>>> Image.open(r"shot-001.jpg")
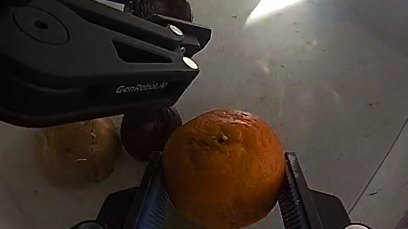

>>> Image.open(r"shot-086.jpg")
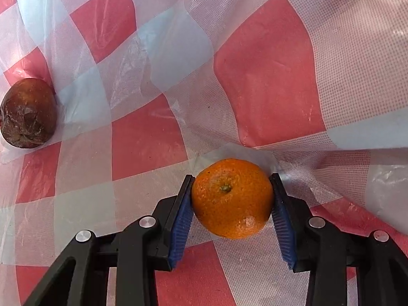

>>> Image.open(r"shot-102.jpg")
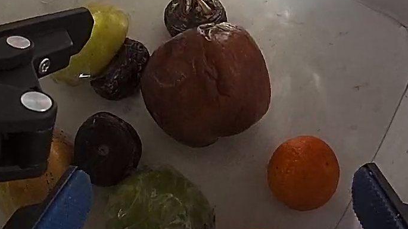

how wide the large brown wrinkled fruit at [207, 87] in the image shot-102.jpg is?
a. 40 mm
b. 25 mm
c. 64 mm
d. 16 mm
c.
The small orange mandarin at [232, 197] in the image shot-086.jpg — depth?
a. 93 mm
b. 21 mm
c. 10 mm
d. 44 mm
a.
